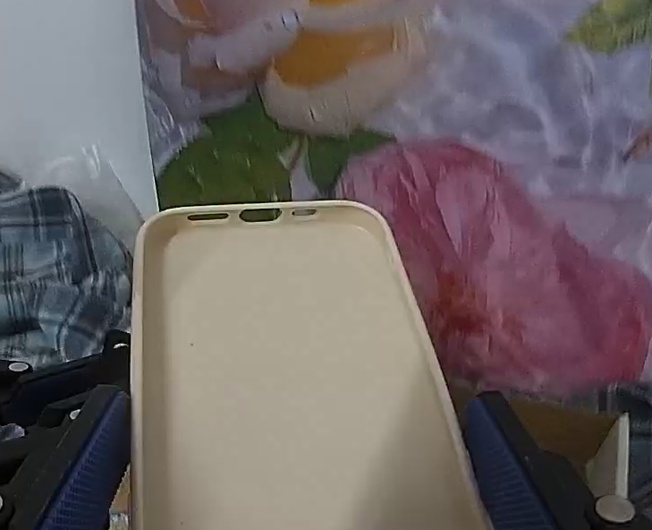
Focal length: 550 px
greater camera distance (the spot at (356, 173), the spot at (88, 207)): the spot at (88, 207)
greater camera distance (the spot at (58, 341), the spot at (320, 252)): the spot at (58, 341)
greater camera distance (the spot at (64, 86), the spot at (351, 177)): the spot at (64, 86)
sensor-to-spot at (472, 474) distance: 108 mm
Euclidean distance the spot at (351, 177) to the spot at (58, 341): 196 mm
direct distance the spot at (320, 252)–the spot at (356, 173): 120 mm
